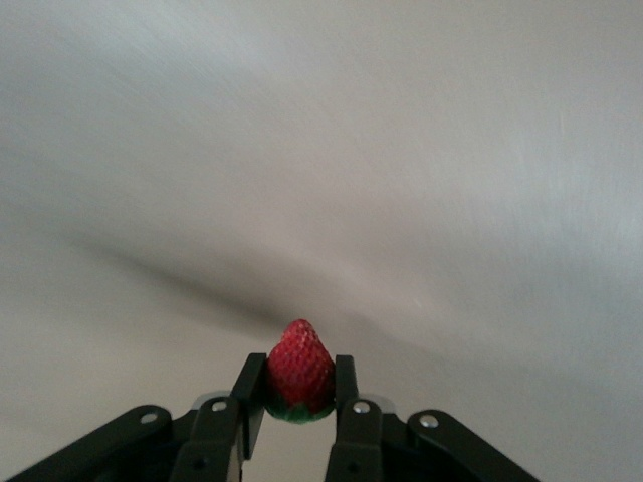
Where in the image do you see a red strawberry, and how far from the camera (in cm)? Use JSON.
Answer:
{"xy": [300, 364], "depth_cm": 14.7}

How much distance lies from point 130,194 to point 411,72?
0.145 meters

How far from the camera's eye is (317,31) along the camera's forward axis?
0.552 ft

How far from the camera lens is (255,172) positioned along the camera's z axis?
18.5cm

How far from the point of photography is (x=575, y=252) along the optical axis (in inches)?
7.30

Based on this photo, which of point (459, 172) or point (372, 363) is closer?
point (459, 172)

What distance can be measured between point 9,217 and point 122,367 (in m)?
0.097

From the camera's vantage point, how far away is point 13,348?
0.710 feet

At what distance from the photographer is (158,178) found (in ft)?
0.618

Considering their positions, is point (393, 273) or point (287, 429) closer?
point (393, 273)

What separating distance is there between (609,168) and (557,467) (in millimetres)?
164

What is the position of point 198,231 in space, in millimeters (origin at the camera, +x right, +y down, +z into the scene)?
(-63, -7, 194)

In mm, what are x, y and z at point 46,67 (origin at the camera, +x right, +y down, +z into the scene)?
(-128, -82, 179)

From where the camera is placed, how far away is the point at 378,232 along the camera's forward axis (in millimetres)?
189

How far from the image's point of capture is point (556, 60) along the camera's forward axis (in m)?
0.166

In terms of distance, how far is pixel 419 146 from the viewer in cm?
17.8

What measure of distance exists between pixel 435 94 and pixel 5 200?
0.217 m
